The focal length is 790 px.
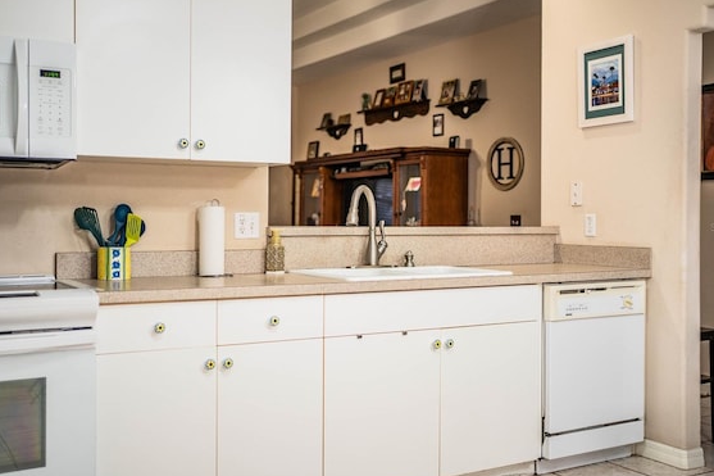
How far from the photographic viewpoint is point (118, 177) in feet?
9.46

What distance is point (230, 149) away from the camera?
2830mm

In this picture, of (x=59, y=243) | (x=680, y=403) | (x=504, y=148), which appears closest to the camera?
(x=59, y=243)

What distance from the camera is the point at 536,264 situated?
3.84 m

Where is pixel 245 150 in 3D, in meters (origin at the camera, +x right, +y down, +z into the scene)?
(-0.40, -0.31, 2.85)

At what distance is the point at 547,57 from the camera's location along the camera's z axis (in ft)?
13.2

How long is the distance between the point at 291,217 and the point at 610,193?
526 centimetres

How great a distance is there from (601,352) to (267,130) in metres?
1.71

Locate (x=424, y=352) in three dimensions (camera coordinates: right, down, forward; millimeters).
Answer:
(249, 419, 2922)

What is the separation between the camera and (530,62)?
236 inches

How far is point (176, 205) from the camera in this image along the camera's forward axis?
300cm

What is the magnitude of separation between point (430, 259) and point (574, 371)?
0.79 m

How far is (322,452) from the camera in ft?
8.90

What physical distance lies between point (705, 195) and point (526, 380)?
7.46ft

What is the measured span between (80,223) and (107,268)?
19cm

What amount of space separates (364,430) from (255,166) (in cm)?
109

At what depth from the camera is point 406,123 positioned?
7.29 meters

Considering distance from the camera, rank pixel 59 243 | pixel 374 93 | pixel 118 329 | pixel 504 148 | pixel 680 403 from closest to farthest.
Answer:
pixel 118 329
pixel 59 243
pixel 680 403
pixel 504 148
pixel 374 93

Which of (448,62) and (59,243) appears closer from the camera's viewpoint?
(59,243)

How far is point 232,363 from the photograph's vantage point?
8.31 feet

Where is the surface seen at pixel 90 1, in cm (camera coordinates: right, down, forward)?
(-87, -77, 256)

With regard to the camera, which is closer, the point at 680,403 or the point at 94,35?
the point at 94,35

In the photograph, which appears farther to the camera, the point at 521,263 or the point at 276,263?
the point at 521,263
